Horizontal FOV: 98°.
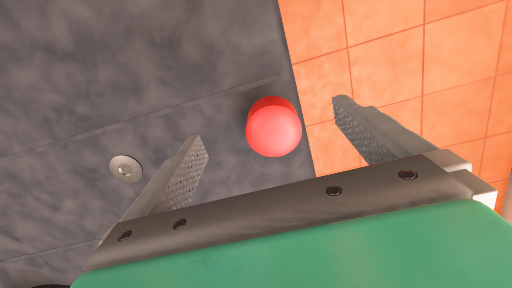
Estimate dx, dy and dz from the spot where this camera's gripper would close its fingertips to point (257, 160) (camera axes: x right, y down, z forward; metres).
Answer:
(-0.006, 0.038, 0.164)

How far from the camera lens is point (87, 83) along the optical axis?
301mm

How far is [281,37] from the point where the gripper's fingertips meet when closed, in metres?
0.150

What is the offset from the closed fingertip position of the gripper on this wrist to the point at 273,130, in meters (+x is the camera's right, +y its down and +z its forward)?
(0.013, -0.004, 0.082)

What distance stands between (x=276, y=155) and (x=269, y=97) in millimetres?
77

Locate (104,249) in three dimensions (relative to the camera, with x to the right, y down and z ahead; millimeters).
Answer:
(-50, 35, 74)

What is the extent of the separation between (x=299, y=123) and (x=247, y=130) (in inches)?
2.51

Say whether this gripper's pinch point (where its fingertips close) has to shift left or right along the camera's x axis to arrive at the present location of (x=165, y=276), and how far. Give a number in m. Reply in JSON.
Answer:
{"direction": "left", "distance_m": 0.031}

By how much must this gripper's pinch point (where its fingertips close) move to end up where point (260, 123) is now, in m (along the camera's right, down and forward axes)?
(-0.003, -0.012, 0.080)

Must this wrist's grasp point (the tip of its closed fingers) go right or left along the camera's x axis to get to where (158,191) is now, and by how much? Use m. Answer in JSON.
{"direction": "left", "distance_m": 0.061}

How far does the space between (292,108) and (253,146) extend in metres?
0.069

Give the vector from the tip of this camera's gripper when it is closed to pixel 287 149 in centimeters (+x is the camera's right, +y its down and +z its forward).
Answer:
(3.1, 1.9, 9.5)

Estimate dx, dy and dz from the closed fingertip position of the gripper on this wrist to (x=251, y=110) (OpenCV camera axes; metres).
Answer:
(-0.014, -0.032, 0.108)

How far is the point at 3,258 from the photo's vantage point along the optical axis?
0.466 meters

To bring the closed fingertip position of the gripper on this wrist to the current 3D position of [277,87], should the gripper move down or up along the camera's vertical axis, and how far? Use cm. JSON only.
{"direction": "up", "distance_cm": 6.3}

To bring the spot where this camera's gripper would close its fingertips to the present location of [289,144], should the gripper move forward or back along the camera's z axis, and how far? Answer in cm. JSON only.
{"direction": "forward", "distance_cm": 9.2}

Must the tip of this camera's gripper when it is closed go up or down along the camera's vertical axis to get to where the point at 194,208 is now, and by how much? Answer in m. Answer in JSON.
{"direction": "down", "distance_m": 0.035}

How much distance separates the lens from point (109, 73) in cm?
29.5

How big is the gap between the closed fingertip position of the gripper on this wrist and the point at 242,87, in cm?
13.1

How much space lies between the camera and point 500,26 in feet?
2.912
